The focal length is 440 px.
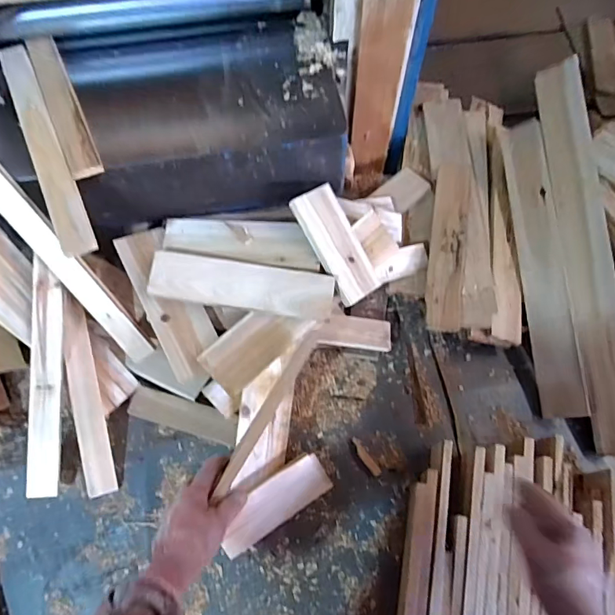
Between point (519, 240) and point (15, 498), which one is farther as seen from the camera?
point (519, 240)

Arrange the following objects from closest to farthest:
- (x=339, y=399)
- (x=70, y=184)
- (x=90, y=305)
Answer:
(x=70, y=184)
(x=90, y=305)
(x=339, y=399)

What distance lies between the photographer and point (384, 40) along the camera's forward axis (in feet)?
2.322

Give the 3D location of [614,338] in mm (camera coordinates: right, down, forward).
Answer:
(481, 50, 684)

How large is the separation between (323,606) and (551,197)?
757 mm

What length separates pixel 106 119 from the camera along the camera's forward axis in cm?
66.5

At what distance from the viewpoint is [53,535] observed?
2.110 feet

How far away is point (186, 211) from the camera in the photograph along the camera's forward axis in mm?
711

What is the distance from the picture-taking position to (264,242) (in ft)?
2.271

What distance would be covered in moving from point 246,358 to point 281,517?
0.805 ft

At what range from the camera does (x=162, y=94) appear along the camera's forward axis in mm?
696

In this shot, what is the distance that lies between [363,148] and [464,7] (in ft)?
4.935

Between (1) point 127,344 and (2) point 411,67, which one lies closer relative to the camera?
(1) point 127,344

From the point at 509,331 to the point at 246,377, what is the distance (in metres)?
0.443

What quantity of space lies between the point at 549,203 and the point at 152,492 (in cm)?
81.5

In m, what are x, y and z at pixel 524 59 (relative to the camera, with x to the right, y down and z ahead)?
(0.818, -0.918, 1.771)

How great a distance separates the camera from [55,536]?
0.643 metres

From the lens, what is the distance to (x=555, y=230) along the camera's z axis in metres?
0.773

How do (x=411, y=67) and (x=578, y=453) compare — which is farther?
(x=411, y=67)

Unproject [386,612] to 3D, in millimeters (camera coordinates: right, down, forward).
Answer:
(115, 442, 593)

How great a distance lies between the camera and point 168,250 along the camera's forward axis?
68.9cm

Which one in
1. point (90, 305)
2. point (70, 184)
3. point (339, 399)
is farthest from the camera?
point (339, 399)

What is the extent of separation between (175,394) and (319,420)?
240 millimetres
